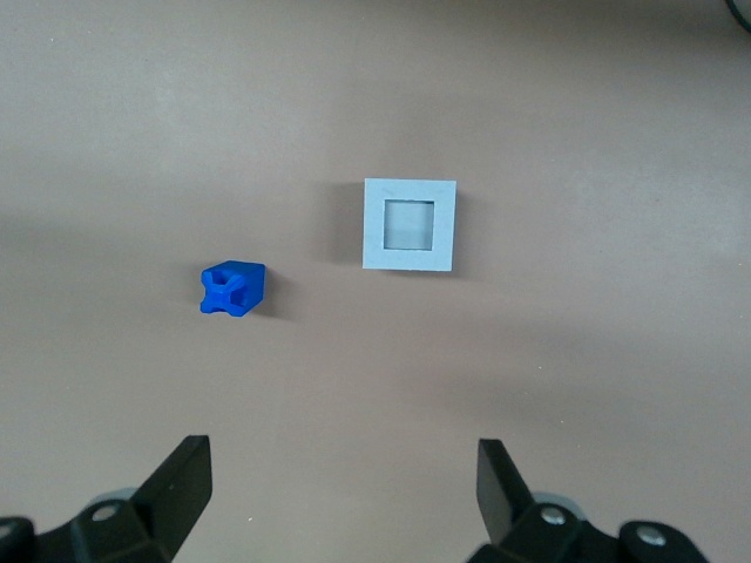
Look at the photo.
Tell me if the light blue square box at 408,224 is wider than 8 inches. no
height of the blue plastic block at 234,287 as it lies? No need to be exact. 4 inches
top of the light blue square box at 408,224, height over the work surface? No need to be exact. 3 inches
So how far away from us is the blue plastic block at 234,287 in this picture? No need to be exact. 18 inches
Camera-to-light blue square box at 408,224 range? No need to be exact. 19 inches
